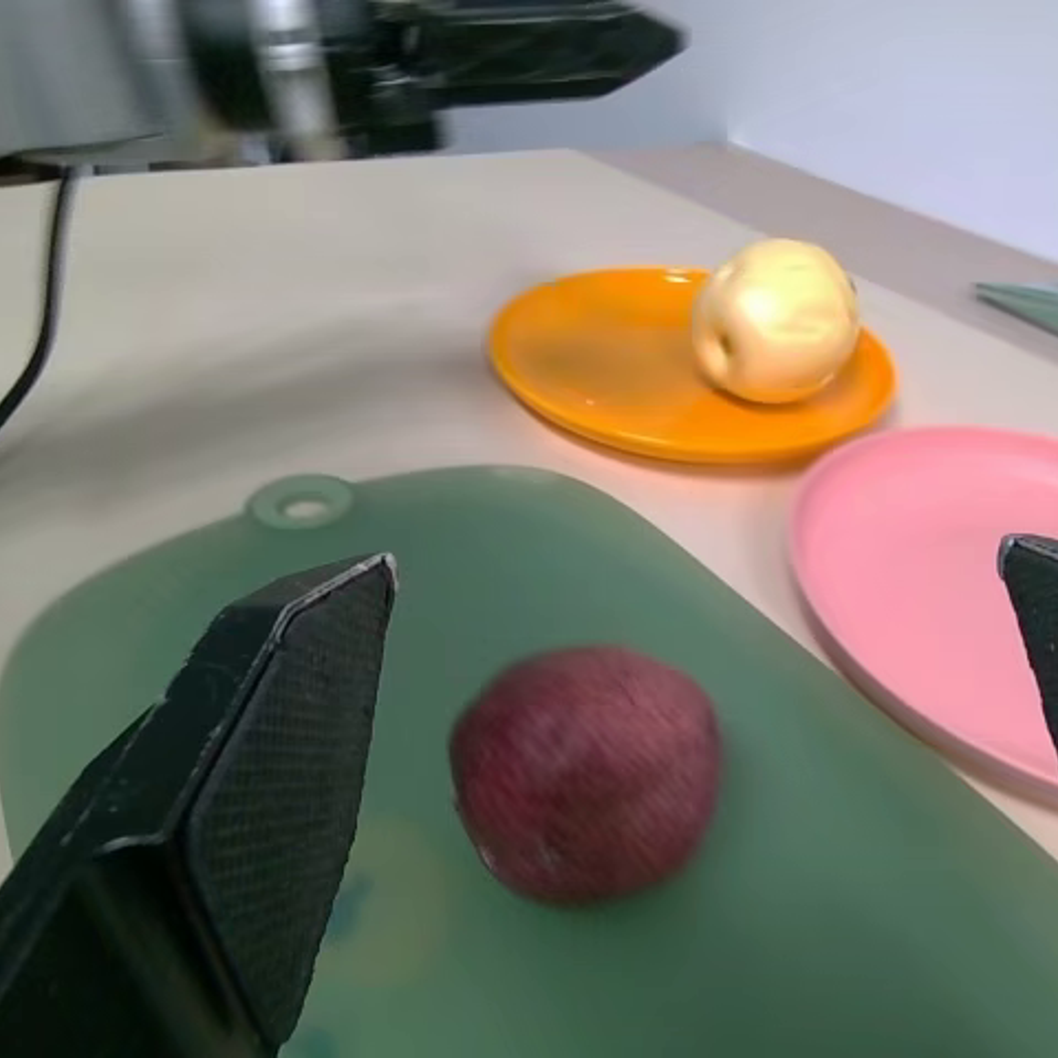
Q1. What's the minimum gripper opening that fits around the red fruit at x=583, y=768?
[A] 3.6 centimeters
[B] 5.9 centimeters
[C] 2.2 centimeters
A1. B

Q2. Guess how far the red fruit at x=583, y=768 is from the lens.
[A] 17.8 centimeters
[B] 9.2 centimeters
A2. A

